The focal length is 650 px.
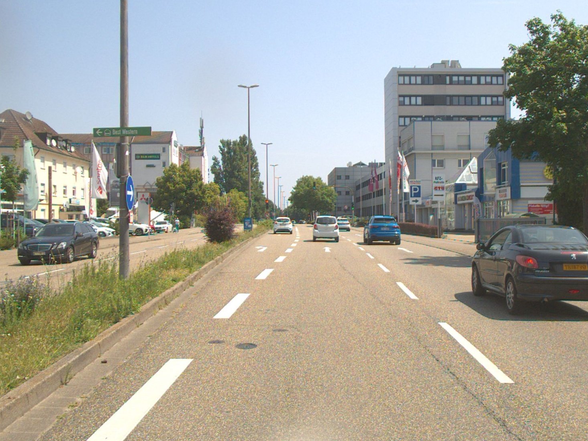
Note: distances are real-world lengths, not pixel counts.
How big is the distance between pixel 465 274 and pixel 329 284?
4.91m

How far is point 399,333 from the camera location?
8.86m

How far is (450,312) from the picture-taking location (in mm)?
10791

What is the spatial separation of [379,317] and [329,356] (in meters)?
3.01

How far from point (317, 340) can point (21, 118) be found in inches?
3125

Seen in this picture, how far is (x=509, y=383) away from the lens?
243 inches

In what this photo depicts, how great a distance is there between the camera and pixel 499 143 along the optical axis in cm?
2236

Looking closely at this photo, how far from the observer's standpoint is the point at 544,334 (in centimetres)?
872

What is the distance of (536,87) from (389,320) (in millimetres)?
14739

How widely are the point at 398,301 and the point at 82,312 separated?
622 centimetres

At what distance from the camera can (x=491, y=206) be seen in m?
56.0

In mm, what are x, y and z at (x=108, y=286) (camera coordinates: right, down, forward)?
(-2935, 996, 10476)

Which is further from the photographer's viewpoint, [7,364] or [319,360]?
[319,360]

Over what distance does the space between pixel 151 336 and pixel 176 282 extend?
16.7 ft

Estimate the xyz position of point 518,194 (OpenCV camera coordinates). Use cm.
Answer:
(1765, -190, 5020)

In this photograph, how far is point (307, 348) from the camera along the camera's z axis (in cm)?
805

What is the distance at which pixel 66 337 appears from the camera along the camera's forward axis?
7493 millimetres

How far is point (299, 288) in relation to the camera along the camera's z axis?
14.8 metres

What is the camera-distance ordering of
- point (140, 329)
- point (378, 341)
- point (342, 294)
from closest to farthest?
point (378, 341)
point (140, 329)
point (342, 294)

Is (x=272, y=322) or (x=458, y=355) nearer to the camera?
(x=458, y=355)

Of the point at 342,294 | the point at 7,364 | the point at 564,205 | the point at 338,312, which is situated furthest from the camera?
the point at 564,205

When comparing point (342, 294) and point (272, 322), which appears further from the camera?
point (342, 294)

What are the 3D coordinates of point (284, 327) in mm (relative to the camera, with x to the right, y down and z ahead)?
(-138, 1461, 9355)
